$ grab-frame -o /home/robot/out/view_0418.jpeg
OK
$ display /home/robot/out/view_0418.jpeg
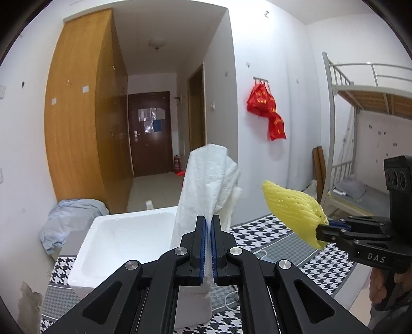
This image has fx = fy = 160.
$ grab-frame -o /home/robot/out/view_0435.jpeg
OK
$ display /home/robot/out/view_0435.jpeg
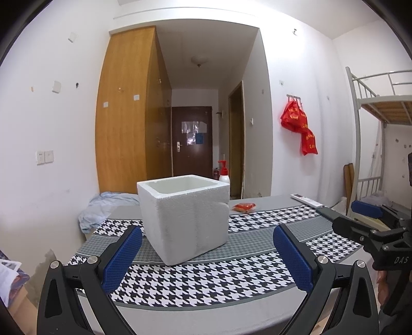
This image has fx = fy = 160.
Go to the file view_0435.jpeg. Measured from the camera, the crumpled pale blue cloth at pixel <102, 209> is 3.8 feet away.
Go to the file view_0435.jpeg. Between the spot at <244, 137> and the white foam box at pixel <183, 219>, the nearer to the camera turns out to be the white foam box at pixel <183, 219>.
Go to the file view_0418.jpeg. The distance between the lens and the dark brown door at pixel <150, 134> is 11.7 feet.
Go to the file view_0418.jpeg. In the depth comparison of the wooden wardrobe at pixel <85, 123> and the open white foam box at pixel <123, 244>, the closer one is the open white foam box.
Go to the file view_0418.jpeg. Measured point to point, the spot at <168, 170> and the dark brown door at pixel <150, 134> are 3.4 feet apart.
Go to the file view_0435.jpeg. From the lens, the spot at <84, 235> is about 3.5 feet away.
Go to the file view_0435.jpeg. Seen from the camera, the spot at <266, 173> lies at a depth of 5.5 feet.
